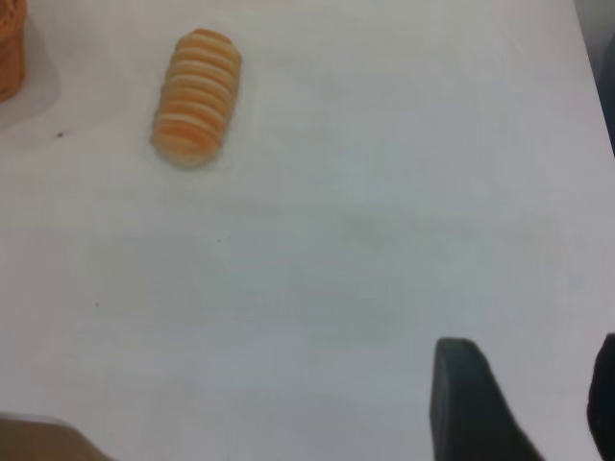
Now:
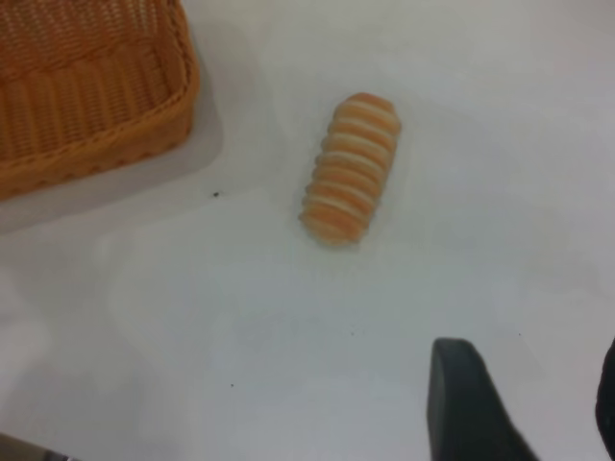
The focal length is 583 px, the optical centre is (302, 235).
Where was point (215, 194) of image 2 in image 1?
[59, 135]
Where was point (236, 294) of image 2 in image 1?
[92, 222]
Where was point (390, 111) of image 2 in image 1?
[230, 44]
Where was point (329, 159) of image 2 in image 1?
[174, 83]
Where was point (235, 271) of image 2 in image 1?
[89, 201]
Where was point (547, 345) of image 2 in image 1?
[397, 226]
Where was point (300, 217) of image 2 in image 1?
[151, 140]
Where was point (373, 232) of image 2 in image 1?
[227, 153]
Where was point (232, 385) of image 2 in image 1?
[97, 307]
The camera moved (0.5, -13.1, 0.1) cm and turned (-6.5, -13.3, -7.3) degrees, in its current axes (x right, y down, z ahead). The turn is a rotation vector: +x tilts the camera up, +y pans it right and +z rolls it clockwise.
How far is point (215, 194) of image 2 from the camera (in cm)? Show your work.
Match in image 1: (59, 135)
Lens distortion: small
With the camera's turn undone = (59, 135) rotated by (6.5, 13.3, 7.3) degrees = (219, 53)
Disparity in y = 53 - 194 = -141 px
Pixels from centre = 53 - 235 = -182 px
Depth = (focal length * move down - pixels from centre * move ahead) / disparity = (583 * (-13.1) - (-182) * 0.1) / (-141) = (-7637.3 - (-18.2)) / (-141) = -7619.1 / (-141) = 54.0 cm
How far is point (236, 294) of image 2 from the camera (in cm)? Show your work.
Match in image 1: (92, 222)
Lens distortion: small
With the camera's turn undone = (92, 222) rotated by (6.5, 13.3, 7.3) degrees = (241, 141)
Disparity in y = 141 - 294 = -153 px
Pixels from centre = 141 - 235 = -94 px
Depth = (focal length * move down - pixels from centre * move ahead) / disparity = (583 * (-13.1) - (-94) * 0.1) / (-153) = (-7637.3 - (-9.4)) / (-153) = -7627.9 / (-153) = 49.9 cm
